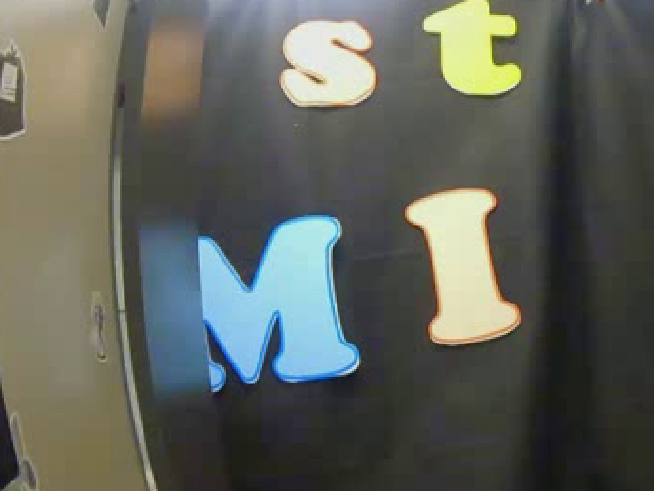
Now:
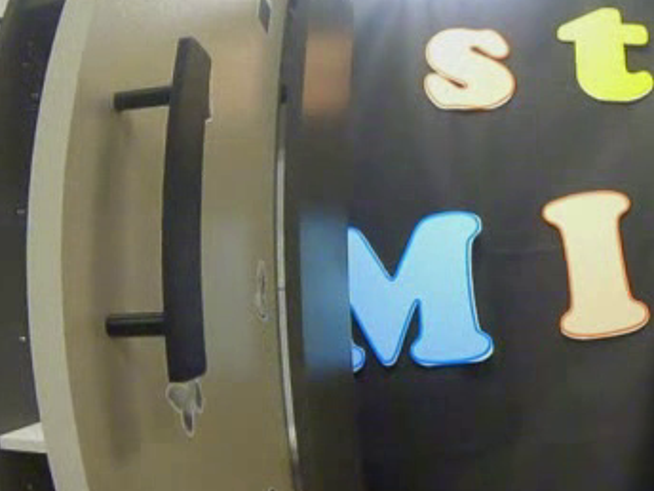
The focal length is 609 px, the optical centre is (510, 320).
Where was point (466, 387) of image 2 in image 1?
[335, 401]
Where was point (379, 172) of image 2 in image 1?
[231, 175]
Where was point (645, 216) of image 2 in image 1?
[513, 214]
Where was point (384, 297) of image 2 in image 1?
[242, 310]
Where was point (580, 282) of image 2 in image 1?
[448, 285]
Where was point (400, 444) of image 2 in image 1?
[270, 468]
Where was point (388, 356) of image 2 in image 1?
[250, 374]
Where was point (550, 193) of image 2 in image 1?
[413, 192]
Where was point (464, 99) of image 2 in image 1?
[323, 95]
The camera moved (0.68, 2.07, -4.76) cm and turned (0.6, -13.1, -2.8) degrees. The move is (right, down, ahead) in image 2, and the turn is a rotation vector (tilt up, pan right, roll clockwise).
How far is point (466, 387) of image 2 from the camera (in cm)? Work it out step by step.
Same point in image 1: (335, 401)
Lens distortion: too large to triangulate
Depth by eye: about 100.8 cm
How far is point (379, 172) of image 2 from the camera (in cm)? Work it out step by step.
Same point in image 1: (231, 175)
Lens distortion: too large to triangulate
Depth by eye: about 102.5 cm
